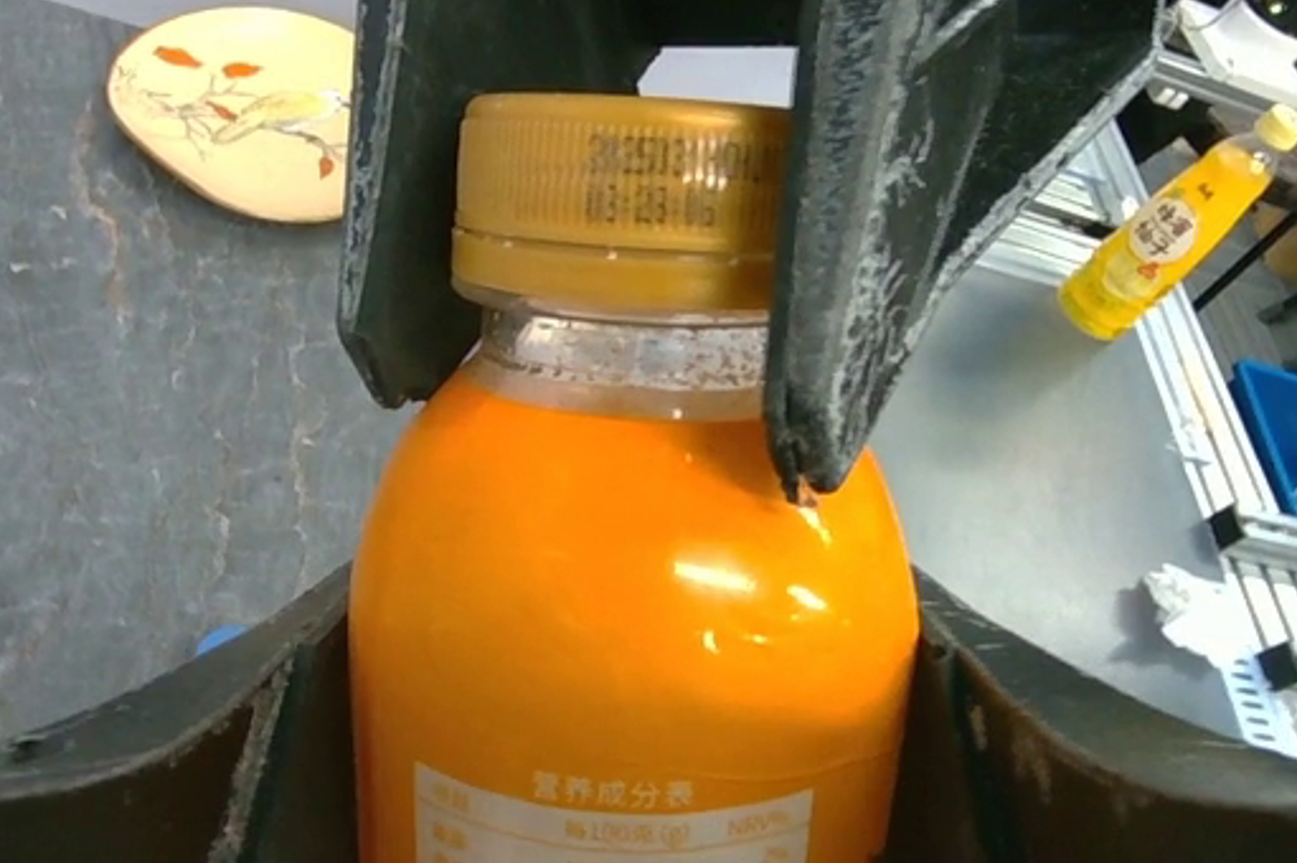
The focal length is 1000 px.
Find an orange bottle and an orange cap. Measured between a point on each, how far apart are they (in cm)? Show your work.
Orange bottle: at (633, 663), depth ≈ 8.2 cm
Orange cap: at (610, 204), depth ≈ 8.5 cm
Gap in the image plane ≈ 3.9 cm
Depth gap = 8.5 − 8.2 = 0.3 cm
Total distance = √(gap in the image plane² + depth gap²) = √(3.9² + 0.3²) = 3.9 cm
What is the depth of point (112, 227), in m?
0.579
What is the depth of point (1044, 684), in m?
0.087
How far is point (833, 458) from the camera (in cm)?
8.3
